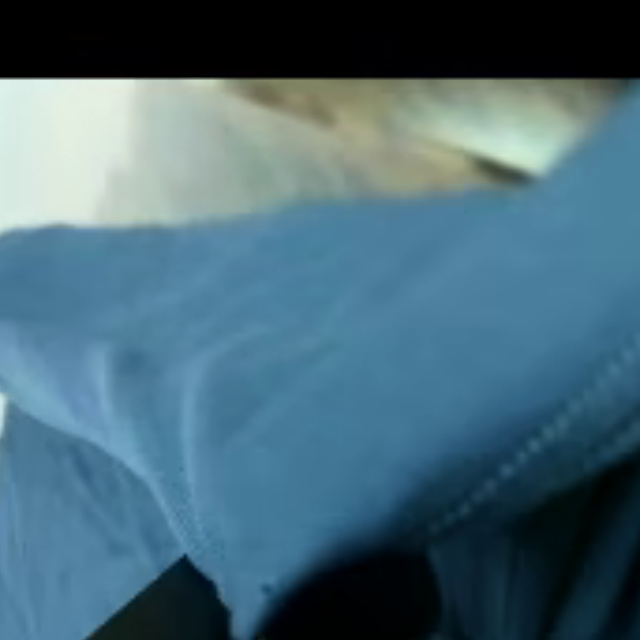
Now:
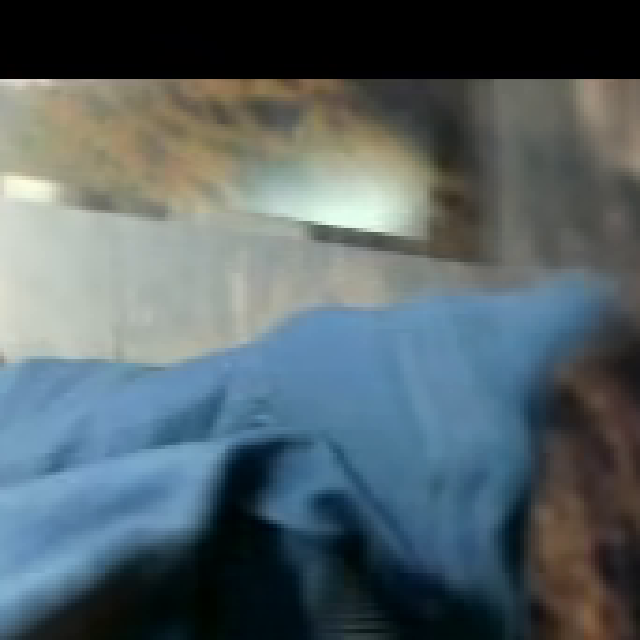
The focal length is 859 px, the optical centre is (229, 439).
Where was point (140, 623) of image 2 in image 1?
on the gripper
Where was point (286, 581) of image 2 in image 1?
moved
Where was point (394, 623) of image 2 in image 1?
on the gripper
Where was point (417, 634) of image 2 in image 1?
on the gripper
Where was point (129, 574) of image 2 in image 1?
on the gripper
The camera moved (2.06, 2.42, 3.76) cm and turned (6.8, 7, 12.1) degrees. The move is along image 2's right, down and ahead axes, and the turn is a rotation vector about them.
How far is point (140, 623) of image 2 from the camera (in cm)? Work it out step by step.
In image 1: it moves with the camera, so can't triangulate
Depth by eye: about 12.2 cm
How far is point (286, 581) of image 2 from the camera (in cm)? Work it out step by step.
In image 1: it moved, so can't triangulate
Depth by eye: about 14.2 cm
